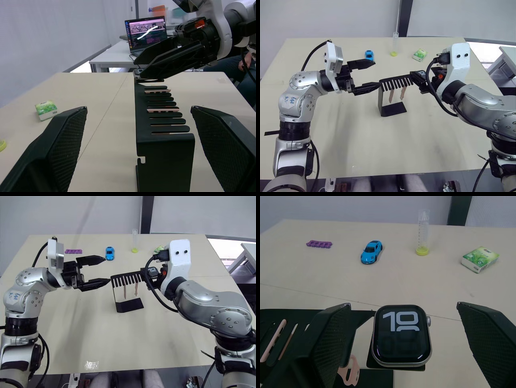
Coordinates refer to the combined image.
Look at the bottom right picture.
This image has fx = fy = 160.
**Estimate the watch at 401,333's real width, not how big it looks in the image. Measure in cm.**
3.5 cm.

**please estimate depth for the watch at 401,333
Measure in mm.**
96 mm.

